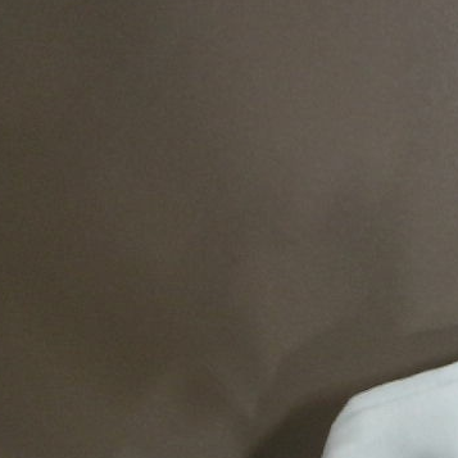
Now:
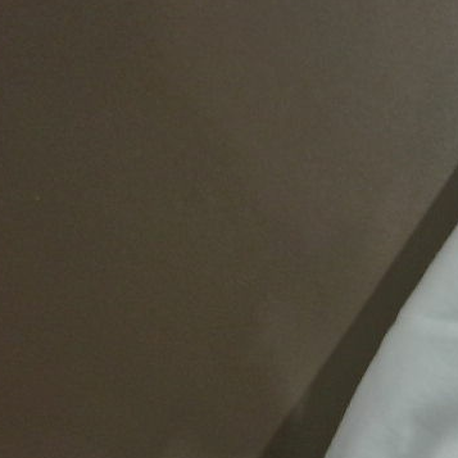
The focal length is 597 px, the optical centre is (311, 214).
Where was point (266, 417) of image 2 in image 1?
out of view
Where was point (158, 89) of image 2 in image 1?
out of view
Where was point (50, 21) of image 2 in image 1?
out of view
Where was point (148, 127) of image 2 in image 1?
out of view
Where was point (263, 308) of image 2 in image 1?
out of view
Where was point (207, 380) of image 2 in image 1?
out of view
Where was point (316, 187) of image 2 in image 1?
out of view
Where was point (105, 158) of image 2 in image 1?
out of view
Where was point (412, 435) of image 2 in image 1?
out of view
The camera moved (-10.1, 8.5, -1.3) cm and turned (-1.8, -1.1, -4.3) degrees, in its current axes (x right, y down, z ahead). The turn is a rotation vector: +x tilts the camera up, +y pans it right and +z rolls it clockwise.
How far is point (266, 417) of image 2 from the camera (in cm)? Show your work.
In image 1: out of view, so can't triangulate
Depth by eye ≈ 16.1 cm
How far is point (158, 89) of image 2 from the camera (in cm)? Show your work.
In image 1: out of view, so can't triangulate
Depth by eye ≈ 15.1 cm
